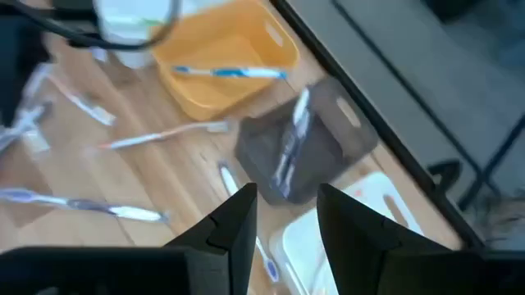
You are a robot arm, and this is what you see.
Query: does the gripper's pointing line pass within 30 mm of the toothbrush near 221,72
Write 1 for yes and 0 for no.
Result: 0
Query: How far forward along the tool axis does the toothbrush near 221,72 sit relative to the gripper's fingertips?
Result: The toothbrush near 221,72 is 35.2 cm ahead.
